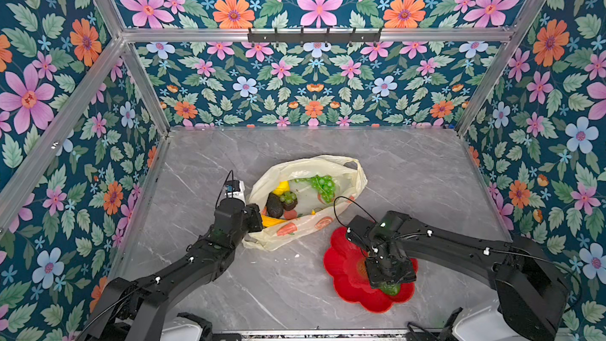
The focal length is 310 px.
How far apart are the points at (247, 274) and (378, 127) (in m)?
0.760
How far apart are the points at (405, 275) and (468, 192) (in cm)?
48.5
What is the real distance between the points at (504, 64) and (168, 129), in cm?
123.2
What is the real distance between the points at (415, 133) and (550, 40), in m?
0.496
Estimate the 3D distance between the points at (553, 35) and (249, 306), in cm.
108.7
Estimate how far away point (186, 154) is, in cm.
116.1
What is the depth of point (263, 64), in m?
1.052
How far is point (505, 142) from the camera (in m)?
1.021
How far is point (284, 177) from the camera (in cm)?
97.2
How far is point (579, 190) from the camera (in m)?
0.766
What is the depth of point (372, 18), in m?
0.931
